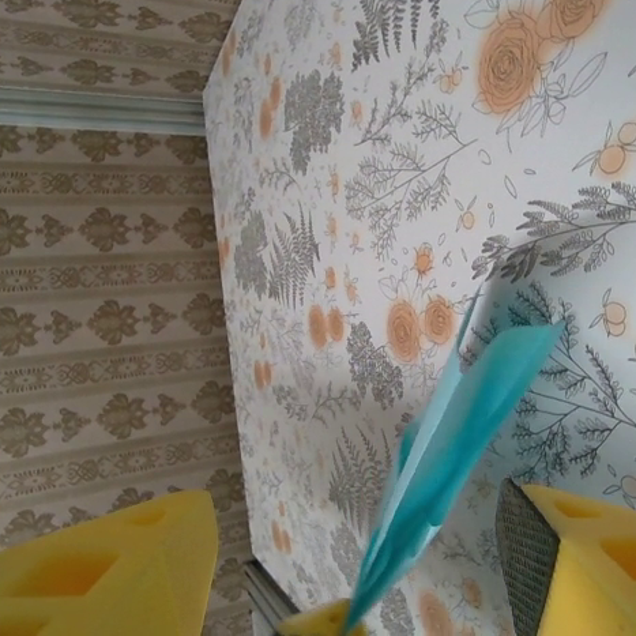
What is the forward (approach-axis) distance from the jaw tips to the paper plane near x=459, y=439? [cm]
13.0 centimeters
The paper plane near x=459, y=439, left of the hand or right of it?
right
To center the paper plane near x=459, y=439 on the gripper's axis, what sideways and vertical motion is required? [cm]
4.9 centimeters to the right and 8.9 centimeters down
